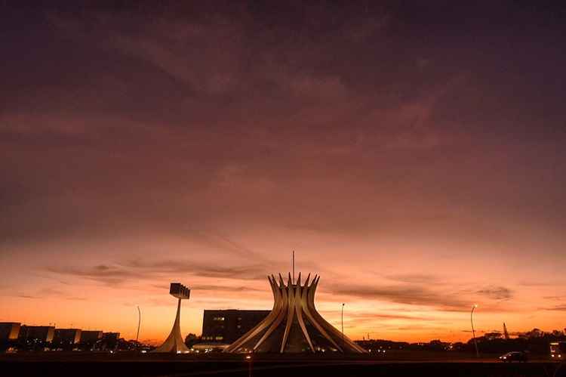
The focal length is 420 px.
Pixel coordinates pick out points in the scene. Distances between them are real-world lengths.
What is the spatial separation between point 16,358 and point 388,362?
30.8 meters

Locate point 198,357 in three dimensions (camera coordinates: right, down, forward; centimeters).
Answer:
(-780, 1552, 3822)

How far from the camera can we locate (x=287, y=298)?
60.5 m

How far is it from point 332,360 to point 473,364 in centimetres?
1190

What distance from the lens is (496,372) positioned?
2616cm

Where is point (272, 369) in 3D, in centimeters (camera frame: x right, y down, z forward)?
(-59, 1039, 2398)

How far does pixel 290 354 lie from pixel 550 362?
23494 mm

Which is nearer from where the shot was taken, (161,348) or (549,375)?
(549,375)

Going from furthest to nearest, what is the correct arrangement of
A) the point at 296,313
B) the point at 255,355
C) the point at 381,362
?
the point at 296,313 → the point at 255,355 → the point at 381,362

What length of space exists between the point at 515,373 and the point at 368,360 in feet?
44.9

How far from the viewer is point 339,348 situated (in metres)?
52.1

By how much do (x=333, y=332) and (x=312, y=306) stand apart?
5551mm

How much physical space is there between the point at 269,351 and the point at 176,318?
19.0m

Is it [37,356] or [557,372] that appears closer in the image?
[557,372]

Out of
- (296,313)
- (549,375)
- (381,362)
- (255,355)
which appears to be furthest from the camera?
(296,313)

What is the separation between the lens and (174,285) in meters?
64.3

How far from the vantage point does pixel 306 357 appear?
39.7 meters

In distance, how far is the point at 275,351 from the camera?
51.8 m

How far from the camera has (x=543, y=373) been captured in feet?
88.4

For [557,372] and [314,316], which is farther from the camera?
[314,316]

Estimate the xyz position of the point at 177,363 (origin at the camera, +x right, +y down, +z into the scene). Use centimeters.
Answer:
(-708, 1178, 2800)

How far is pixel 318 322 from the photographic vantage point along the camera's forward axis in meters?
58.4

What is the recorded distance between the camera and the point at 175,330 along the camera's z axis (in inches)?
2485
